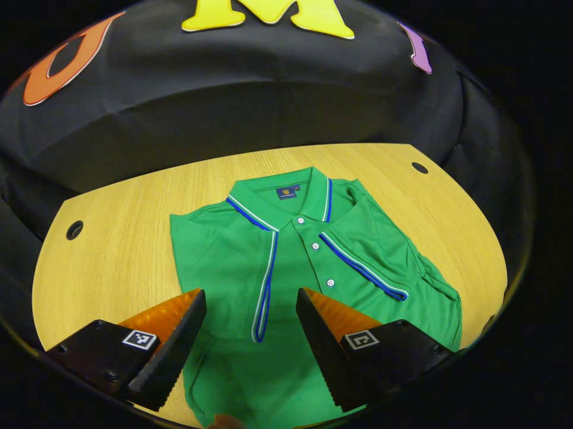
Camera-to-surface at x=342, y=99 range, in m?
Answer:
approximately 0.336 m
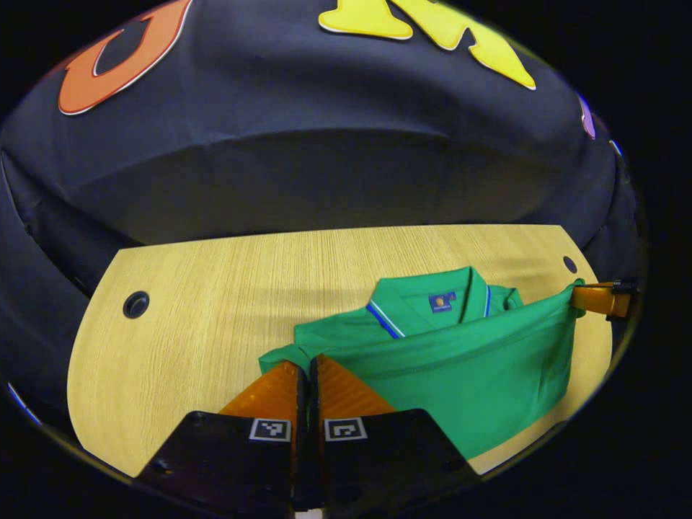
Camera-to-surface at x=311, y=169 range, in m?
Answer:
approximately 0.257 m
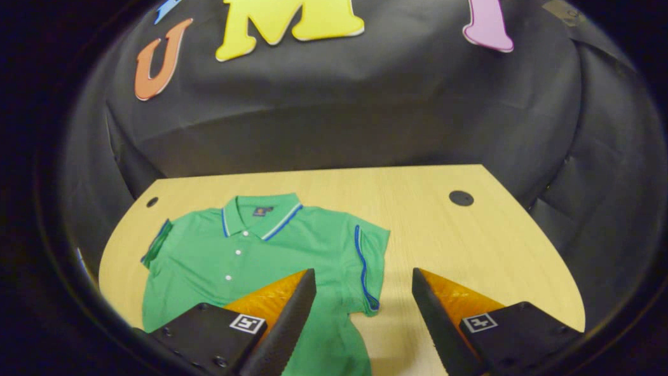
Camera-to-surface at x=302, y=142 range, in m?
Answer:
approximately 0.463 m
